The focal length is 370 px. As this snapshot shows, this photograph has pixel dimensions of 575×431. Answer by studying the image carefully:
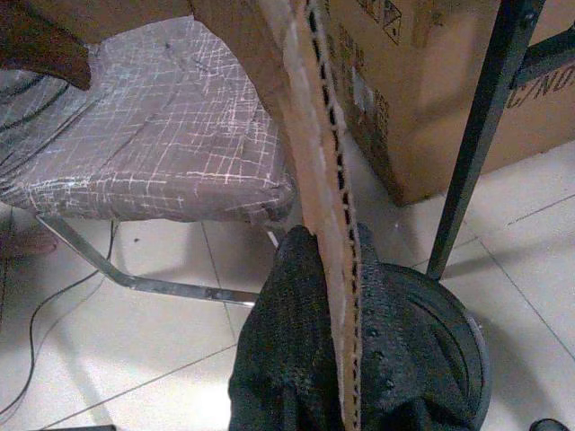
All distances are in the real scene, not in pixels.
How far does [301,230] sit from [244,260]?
762mm

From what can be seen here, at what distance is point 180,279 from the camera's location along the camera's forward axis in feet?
2.746

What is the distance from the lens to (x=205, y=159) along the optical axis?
0.447m

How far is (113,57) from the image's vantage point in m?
0.627

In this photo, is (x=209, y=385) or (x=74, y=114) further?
(x=209, y=385)

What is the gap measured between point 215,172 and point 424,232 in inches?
21.10

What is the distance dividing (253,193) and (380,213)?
48.9cm

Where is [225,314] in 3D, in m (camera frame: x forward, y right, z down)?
(0.780, -0.134, 0.209)

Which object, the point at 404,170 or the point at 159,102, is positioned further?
the point at 404,170

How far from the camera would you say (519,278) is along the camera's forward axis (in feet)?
2.325

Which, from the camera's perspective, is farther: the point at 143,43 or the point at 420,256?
the point at 420,256

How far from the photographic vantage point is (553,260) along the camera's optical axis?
714 millimetres

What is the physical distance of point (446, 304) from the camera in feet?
1.626

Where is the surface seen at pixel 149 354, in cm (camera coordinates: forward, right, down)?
(77.0, -29.1, 29.0)

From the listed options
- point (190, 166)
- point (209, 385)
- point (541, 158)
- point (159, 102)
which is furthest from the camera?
point (541, 158)

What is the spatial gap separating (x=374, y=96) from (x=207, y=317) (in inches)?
22.34

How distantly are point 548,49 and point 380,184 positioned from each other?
0.530 m

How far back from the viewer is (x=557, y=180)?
2.612 ft

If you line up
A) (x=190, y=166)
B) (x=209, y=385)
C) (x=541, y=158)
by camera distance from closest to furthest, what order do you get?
1. (x=190, y=166)
2. (x=209, y=385)
3. (x=541, y=158)

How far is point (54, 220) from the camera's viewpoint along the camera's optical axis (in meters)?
0.599

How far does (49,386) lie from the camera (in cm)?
77.5

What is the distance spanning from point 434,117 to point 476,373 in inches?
15.42

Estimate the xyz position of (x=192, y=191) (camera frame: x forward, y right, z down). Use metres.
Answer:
(0.432, -0.112, -0.029)
